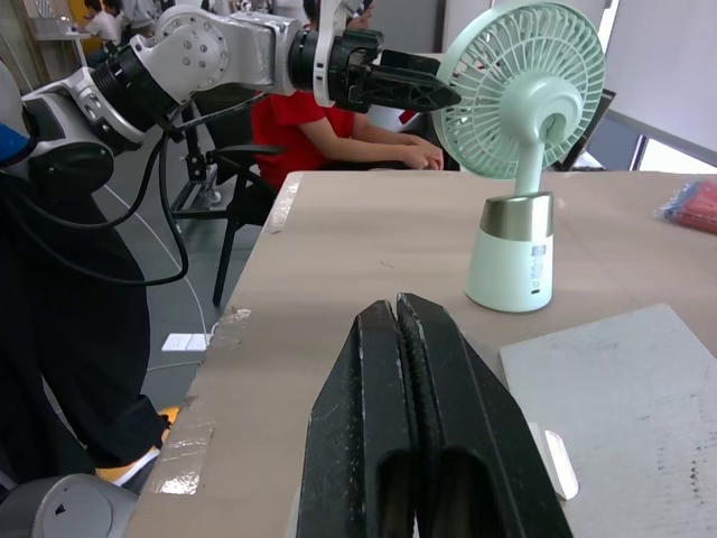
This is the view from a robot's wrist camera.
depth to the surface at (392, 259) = 48 cm.
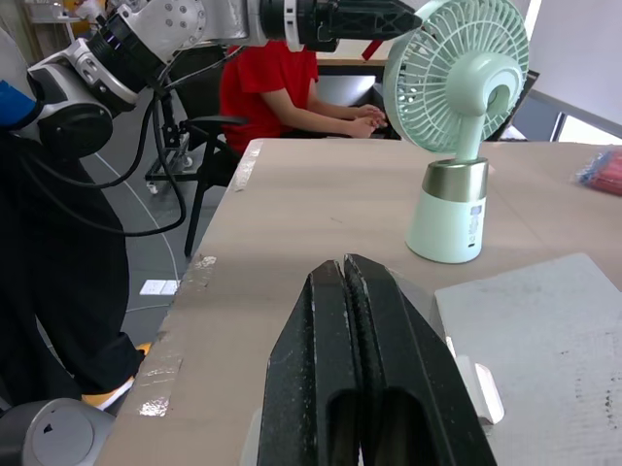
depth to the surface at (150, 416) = 25 cm.
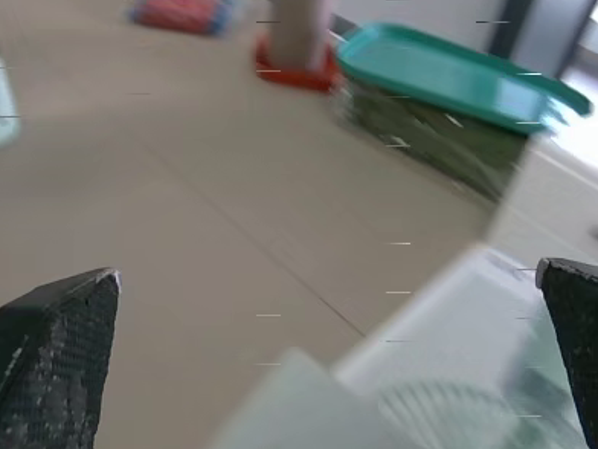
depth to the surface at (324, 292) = 41 cm.
